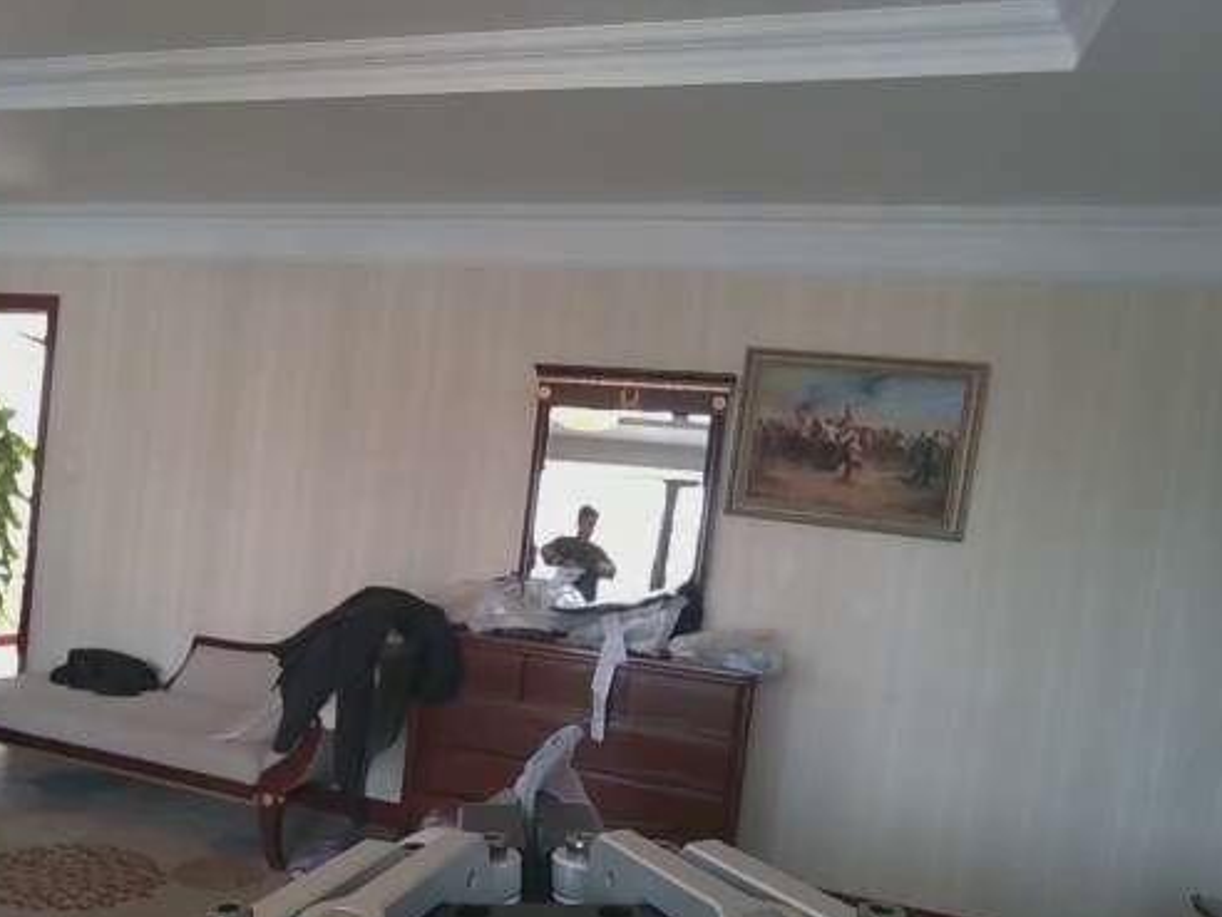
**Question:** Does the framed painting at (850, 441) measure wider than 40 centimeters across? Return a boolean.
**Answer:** true

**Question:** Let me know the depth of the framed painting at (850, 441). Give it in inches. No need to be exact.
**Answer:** 137

